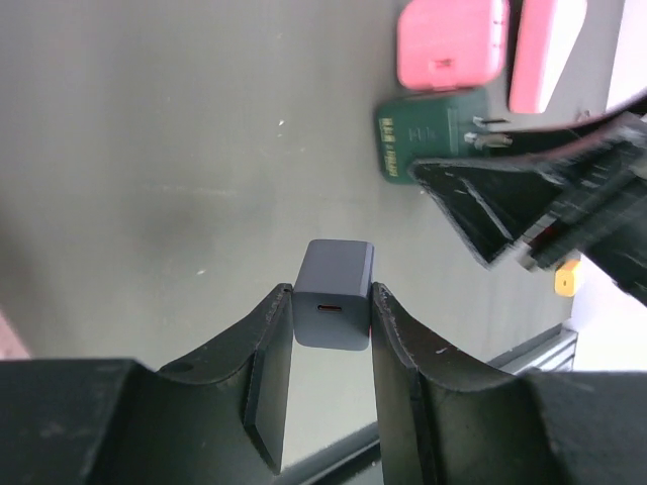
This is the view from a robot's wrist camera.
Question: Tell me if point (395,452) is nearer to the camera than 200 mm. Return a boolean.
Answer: true

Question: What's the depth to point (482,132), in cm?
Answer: 26.0 cm

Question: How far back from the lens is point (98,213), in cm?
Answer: 16.7 cm

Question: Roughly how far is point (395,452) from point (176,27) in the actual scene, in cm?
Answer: 18.8 cm

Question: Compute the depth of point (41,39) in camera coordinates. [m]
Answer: 0.145 m

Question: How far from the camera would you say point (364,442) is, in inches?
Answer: 13.2 in

